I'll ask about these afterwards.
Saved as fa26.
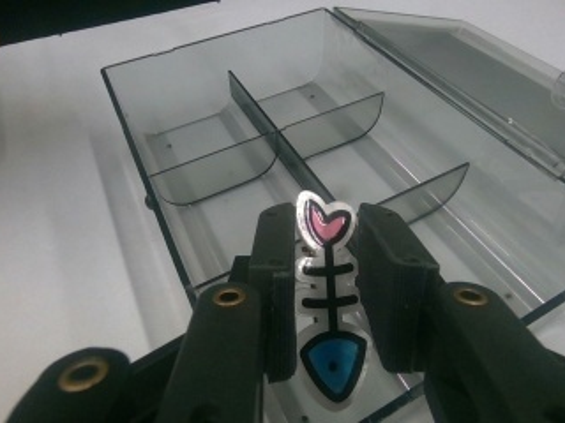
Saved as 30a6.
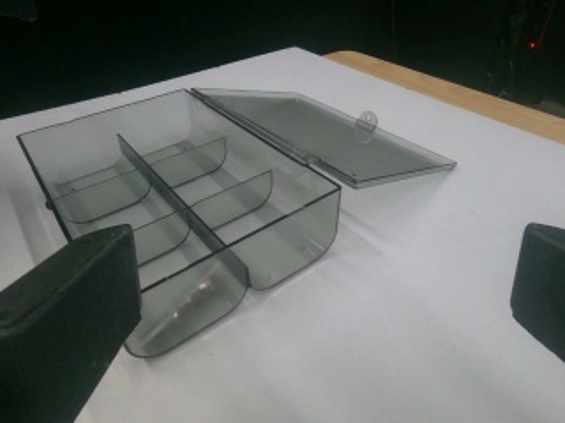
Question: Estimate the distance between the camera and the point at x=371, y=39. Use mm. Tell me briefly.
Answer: Close to 1311 mm.

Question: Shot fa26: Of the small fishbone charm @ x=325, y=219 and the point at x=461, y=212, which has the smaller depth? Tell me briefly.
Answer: The small fishbone charm @ x=325, y=219 sits closer.

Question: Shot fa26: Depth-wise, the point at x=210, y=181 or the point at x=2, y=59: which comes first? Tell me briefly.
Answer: The point at x=210, y=181 is nearer the lens.

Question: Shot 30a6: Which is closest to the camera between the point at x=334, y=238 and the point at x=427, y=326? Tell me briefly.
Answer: The point at x=427, y=326 is closest.

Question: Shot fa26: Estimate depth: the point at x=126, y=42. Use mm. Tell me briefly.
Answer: The depth is 295 mm.

